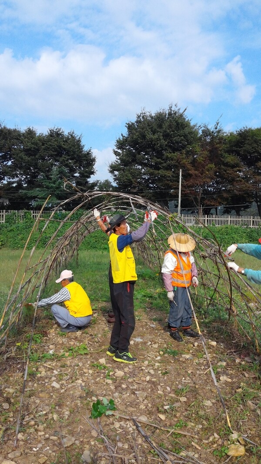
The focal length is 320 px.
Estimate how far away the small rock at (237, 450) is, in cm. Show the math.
Edge pixels: (226, 452), (245, 452)
Physical size ~ 14.3 cm
Apparent size = 245 - 226 = 19 px
Distance from the camera = focal length * physical size / apparent size = 320 * 14.3 / 19 = 240.8 cm
